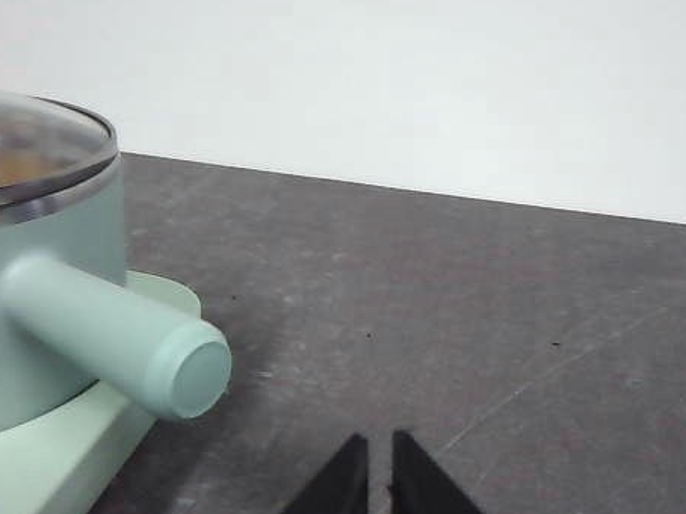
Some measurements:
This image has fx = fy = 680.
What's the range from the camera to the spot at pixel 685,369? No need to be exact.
44 cm
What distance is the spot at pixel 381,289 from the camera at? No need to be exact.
51 cm
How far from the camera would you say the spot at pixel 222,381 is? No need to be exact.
22 cm
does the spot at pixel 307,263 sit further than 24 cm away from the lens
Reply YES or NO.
YES
